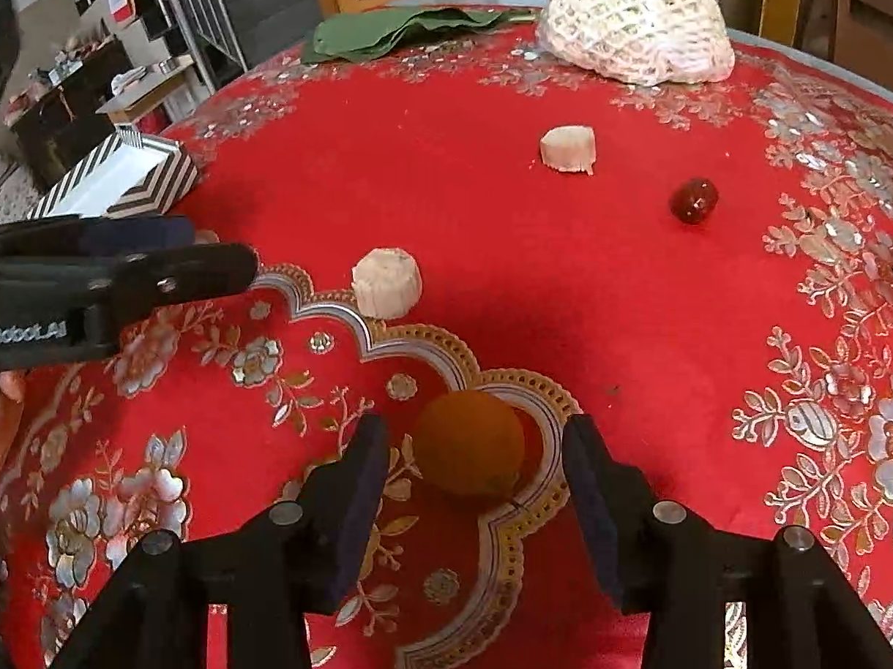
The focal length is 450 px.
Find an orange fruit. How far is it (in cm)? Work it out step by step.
Pixel: (469, 444)
Edge pixels: (448, 496), (500, 399)
Apparent span = sqrt((500 - 448)^2 + (496 - 399)^2) = 110 px
Real span ≈ 3.3 cm
Depth = focal length * real span / apparent span = 450 * 3.3 / 110 = 13.5 cm
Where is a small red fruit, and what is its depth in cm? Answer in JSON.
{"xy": [694, 201], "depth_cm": 19.2}
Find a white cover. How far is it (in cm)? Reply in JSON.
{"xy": [637, 9], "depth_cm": 25.7}
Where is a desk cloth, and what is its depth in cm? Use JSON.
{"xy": [612, 305], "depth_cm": 17.8}
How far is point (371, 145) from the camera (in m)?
0.282
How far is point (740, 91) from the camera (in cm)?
28.7
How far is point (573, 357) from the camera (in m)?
0.166
